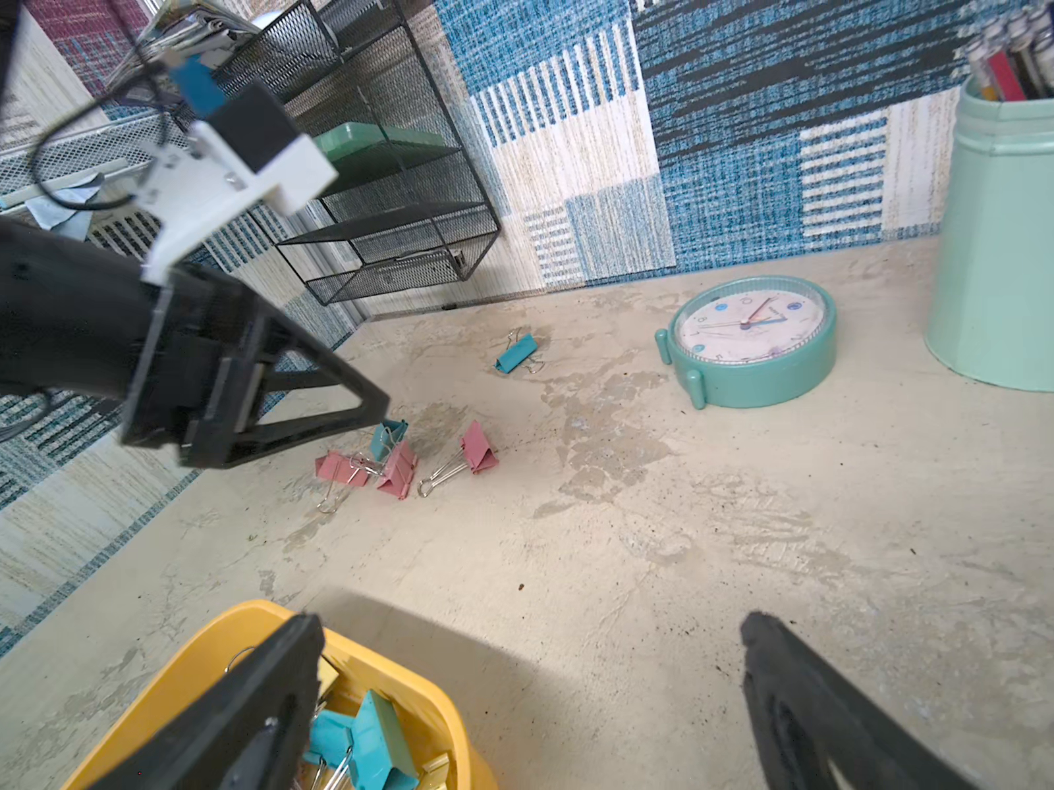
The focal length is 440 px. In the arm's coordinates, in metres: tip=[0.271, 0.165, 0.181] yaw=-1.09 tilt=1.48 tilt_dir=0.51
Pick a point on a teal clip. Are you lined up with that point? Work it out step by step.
Teal clip: at (377, 733)
Spot straight below the gripper: below the picture
Gap right in the picture ~ -0.135 m
Gap up in the picture ~ 0.052 m
Picture right, in the arm's axes = (cos(yaw), sin(yaw)) = (cos(-1.09), sin(-1.09)) = (0.462, -0.887)
Picture up, in the arm's axes = (-sin(yaw), cos(yaw)) = (0.887, 0.462)
Move = gap right * picture right + gap up * picture up = -0.135 * (0.462, -0.887) + 0.052 * (0.887, 0.462) = (-0.016, 0.144) m
Goal = tip + move = (0.271, 0.165) + (-0.016, 0.144) = (0.255, 0.309) m
Length of the move = sqrt((-0.016)**2 + 0.144**2) = 0.145 m
Lined up (within 0.02 m)? 0.145 >= 0.02, so no
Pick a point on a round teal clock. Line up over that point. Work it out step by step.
Round teal clock: at (746, 343)
Spot straight below the gripper: below the picture
Gap right in the picture ~ 0.135 m
Gap up in the picture ~ 0.265 m
Picture right, in the arm's axes = (cos(yaw), sin(yaw)) = (cos(-1.09), sin(-1.09)) = (0.462, -0.887)
Picture up, in the arm's axes = (-sin(yaw), cos(yaw)) = (0.887, 0.462)
Move = gap right * picture right + gap up * picture up = 0.135 * (0.462, -0.887) + 0.265 * (0.887, 0.462) = (0.297, 0.003) m
Goal = tip + move = (0.271, 0.165) + (0.297, 0.003) = (0.568, 0.168) m
Length of the move = sqrt(0.297**2 + 0.003**2) = 0.297 m
Already lined up (within 0.02 m)? 0.297 >= 0.02, so no
